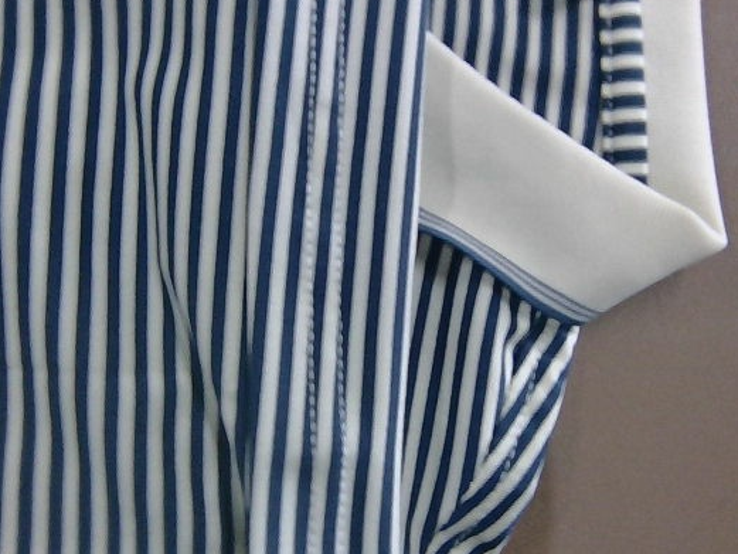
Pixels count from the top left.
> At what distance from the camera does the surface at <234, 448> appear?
5.7 inches from the camera.
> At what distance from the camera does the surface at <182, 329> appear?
5.8 inches from the camera.
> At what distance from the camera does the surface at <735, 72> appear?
6.9 inches from the camera.
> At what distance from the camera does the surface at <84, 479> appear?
5.7 inches from the camera.
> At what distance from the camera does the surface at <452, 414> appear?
6.1 inches from the camera.
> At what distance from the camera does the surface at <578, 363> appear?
6.5 inches from the camera.
